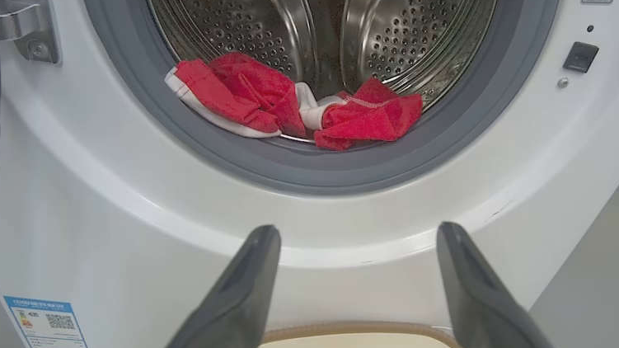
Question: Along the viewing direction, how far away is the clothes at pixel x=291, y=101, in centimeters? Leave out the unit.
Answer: 40.0

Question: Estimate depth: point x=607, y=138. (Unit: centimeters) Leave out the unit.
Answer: 30.6

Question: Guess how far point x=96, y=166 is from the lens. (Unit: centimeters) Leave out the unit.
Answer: 34.9

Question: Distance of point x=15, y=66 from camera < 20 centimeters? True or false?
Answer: false

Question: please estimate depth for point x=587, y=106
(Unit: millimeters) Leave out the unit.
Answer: 304

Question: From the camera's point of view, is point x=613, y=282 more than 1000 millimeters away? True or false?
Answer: false

